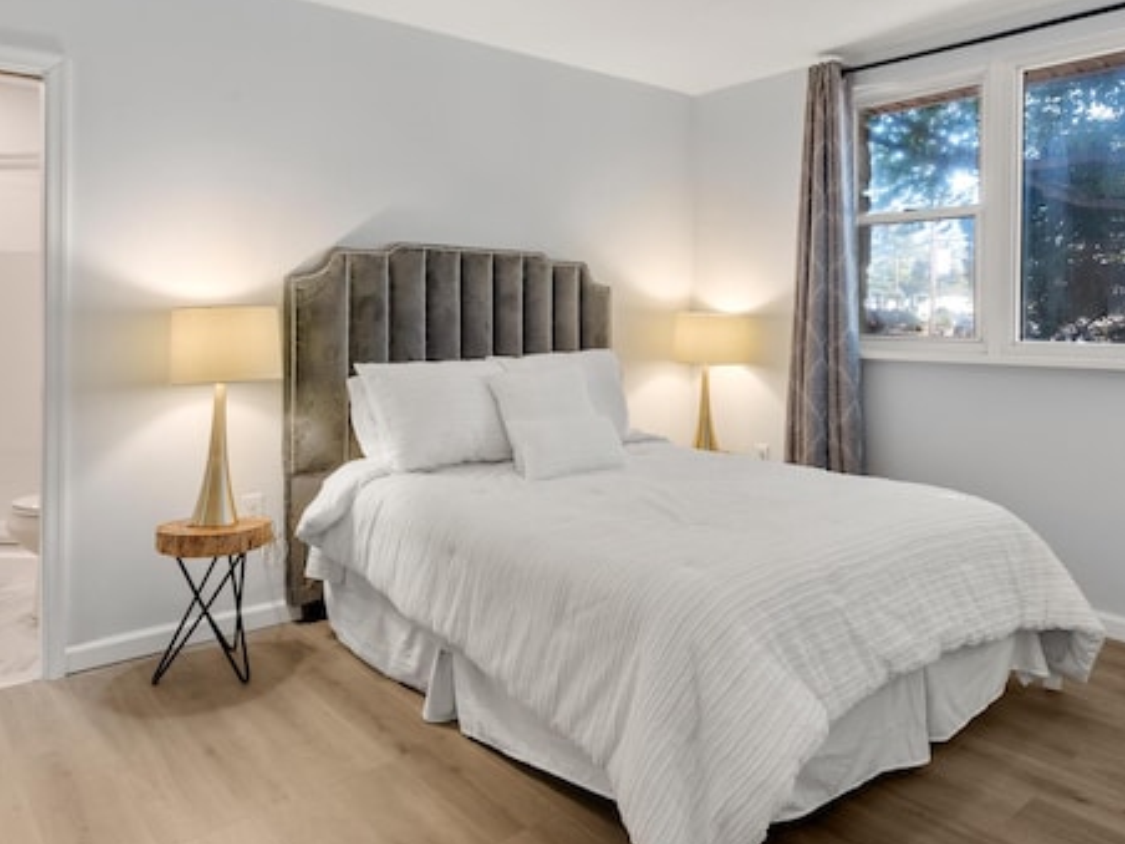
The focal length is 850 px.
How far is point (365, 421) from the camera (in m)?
3.383
